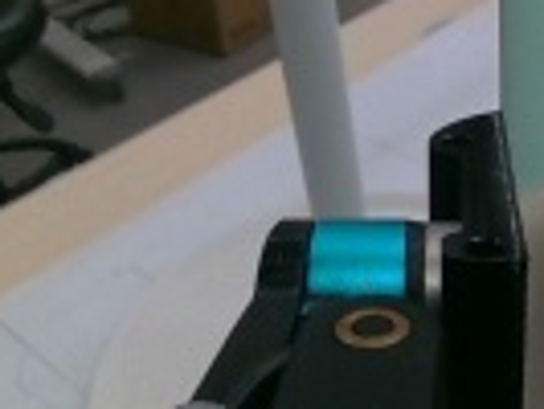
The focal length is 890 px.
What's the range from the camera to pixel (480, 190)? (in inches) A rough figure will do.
about 3 inches
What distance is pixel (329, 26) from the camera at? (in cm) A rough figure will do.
about 26 centimetres
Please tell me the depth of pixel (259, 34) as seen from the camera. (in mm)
about 2036 millimetres
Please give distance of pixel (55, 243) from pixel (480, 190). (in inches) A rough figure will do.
about 16 inches
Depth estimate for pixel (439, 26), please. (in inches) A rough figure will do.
about 24 inches
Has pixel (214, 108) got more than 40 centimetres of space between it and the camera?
yep
